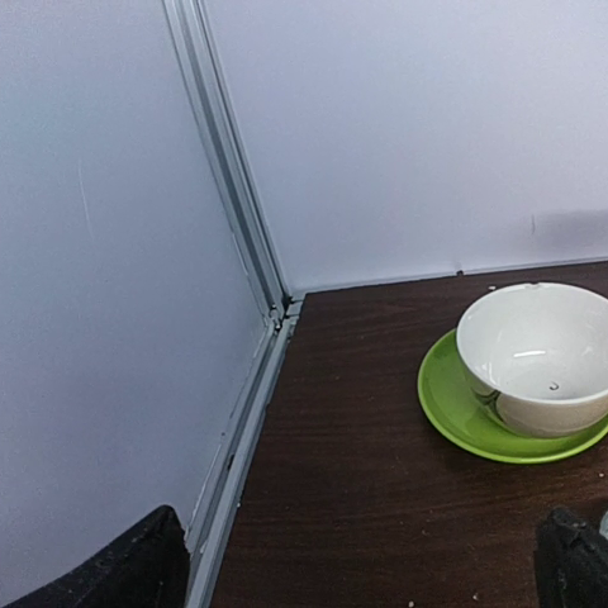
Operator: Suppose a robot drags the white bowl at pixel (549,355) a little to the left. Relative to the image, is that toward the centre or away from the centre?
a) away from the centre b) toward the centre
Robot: b) toward the centre
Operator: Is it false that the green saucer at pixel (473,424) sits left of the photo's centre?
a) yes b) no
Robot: a) yes
